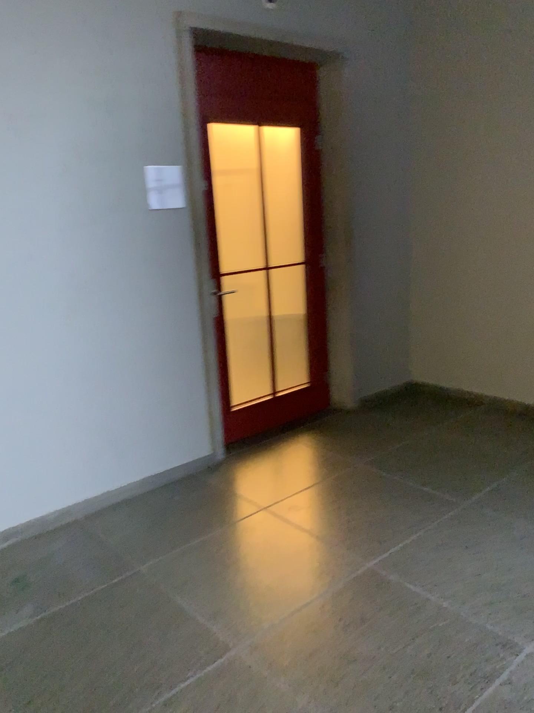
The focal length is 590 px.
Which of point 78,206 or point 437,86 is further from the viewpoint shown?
point 437,86

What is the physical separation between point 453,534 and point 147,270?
1.97m

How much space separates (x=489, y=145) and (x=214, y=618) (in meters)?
3.32

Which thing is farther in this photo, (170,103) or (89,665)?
(170,103)

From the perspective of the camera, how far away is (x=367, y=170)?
165 inches

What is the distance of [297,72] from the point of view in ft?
12.6

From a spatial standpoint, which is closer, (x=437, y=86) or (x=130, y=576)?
(x=130, y=576)

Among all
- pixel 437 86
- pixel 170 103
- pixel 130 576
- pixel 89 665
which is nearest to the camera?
pixel 89 665

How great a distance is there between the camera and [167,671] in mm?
1921

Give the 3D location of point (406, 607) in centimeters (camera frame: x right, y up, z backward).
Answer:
(52, -95, -216)

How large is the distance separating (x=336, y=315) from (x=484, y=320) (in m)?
1.03

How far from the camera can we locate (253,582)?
7.75 feet

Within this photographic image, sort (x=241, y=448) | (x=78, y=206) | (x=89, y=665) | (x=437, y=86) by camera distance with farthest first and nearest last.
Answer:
(x=437, y=86), (x=241, y=448), (x=78, y=206), (x=89, y=665)

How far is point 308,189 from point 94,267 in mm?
1763

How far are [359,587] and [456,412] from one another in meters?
2.16

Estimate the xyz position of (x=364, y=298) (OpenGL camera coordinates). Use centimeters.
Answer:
(72, 37, -429)

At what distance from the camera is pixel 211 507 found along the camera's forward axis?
3.00 m

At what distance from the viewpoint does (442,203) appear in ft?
13.8

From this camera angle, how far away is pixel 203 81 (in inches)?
132

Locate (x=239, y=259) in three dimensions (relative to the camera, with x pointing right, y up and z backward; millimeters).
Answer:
(-168, 564, -3699)

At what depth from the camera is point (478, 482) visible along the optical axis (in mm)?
3080

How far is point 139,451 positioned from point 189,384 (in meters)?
0.46

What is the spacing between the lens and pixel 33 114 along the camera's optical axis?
2.62m
